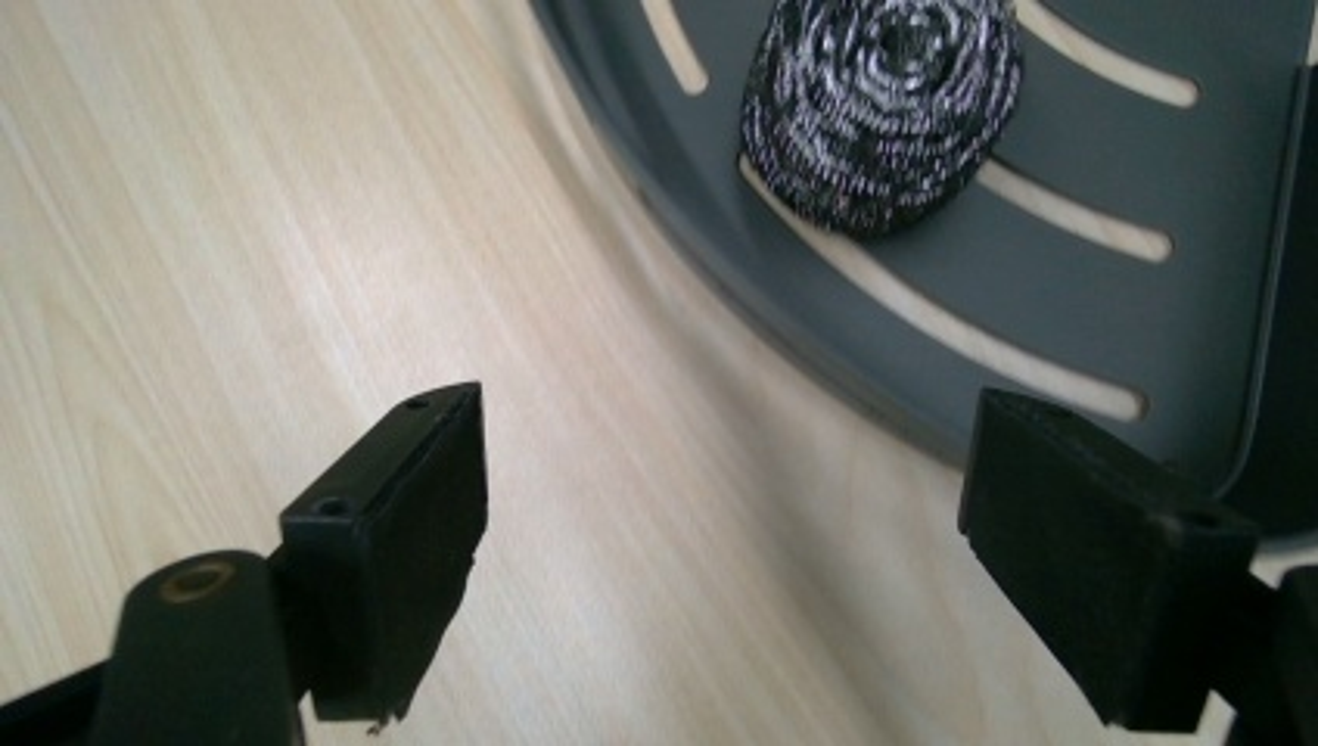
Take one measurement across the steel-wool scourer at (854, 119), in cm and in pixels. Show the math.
True size: about 5.7 cm
Edges: (741, 119), (1005, 119)
Size in pixels = 1005 - 741 = 264 px
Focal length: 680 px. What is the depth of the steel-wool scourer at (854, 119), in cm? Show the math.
Depth = focal length * true size / size in pixels = 680 * 5.7 / 264 = 14.7 cm
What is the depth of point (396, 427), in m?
0.085
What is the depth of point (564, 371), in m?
0.181
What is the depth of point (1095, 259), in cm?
17.0
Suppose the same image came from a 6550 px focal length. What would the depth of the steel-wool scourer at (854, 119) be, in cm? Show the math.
Depth = focal length * true size / size in pixels = 6550 * 5.7 / 264 = 141.4 cm
